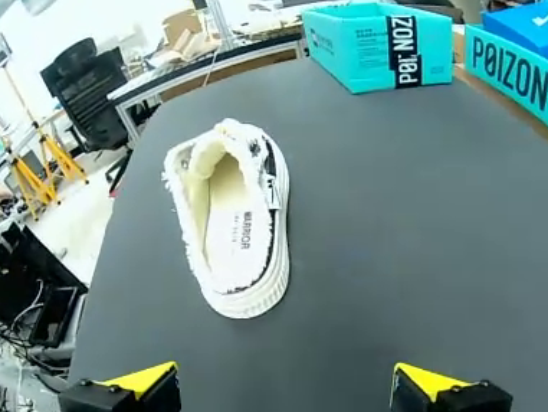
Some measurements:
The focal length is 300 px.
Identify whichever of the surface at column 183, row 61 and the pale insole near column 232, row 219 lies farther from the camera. The surface at column 183, row 61
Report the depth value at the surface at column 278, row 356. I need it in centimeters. 20.6 centimeters
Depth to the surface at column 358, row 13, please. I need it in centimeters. 69.5 centimeters
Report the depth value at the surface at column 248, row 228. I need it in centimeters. 27.0 centimeters
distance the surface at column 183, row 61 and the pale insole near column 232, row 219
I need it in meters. 1.397 meters
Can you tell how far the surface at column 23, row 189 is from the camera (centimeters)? 251.6 centimeters
